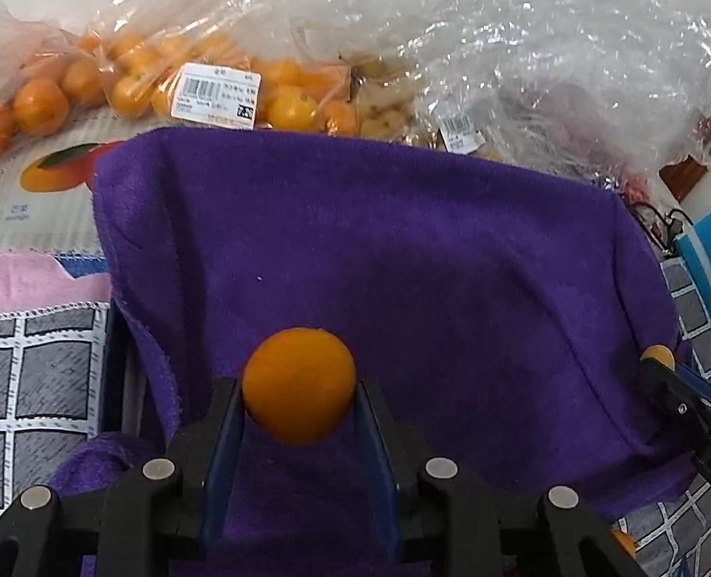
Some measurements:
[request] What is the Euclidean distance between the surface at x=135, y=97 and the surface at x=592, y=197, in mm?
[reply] They're about 323 millimeters apart.
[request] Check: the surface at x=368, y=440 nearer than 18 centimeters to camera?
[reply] Yes.
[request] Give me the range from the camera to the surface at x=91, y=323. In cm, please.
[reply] Roughly 15.0 centimeters from the viewpoint.
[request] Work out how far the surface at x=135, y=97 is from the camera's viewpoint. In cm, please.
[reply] Roughly 21.6 centimeters from the viewpoint.
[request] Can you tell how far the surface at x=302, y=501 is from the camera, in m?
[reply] Close to 0.141 meters.
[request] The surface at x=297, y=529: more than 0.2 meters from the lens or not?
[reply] No.
